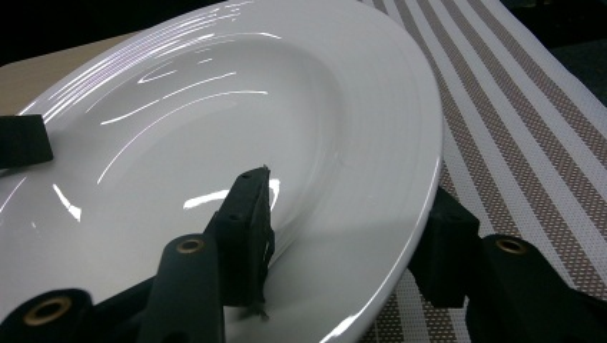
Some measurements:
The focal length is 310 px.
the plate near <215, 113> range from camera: 17.2 centimeters
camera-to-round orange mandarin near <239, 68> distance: No round orange mandarin in view
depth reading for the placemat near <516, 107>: 21.8 centimeters
